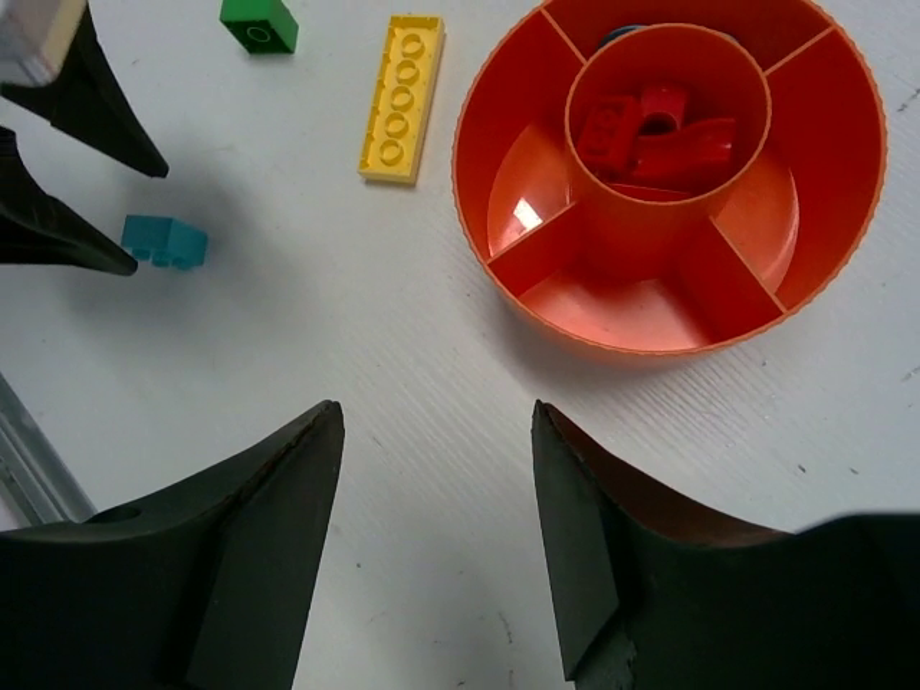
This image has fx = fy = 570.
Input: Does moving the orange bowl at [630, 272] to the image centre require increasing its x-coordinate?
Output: no
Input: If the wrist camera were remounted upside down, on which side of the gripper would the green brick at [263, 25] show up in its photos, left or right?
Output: right
